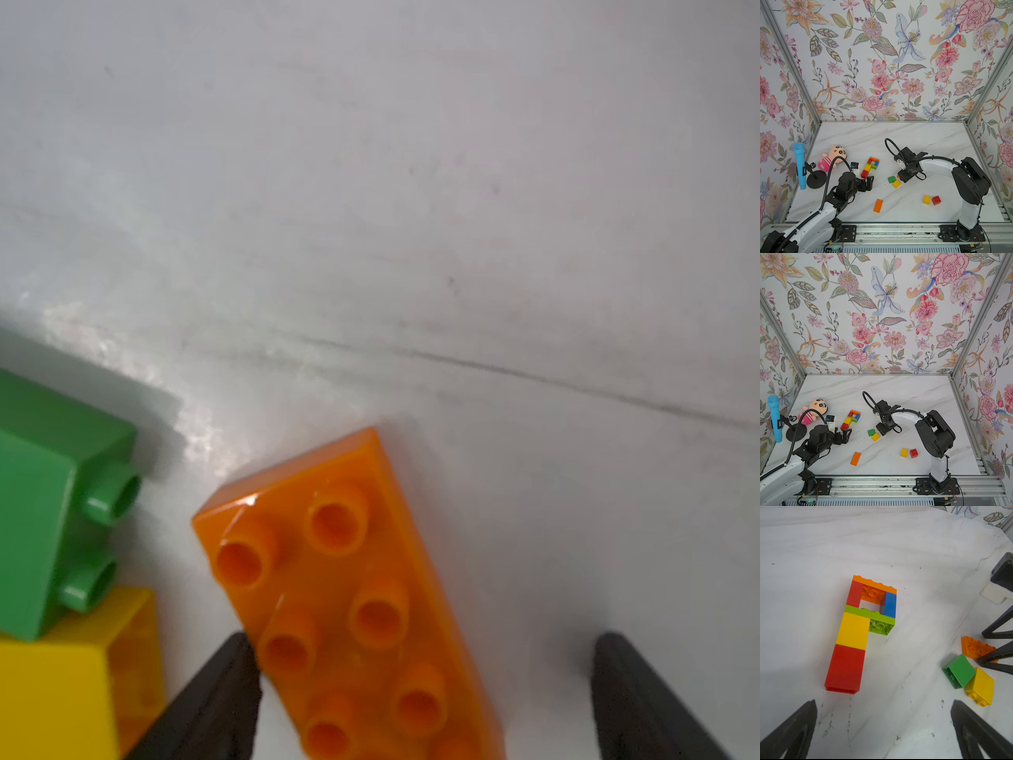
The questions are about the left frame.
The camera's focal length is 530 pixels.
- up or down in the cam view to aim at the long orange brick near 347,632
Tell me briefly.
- Up, in its own frame.
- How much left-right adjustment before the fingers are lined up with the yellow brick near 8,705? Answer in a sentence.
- I'd say 69 millimeters to the left.
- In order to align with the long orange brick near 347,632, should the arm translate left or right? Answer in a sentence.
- The answer is left.
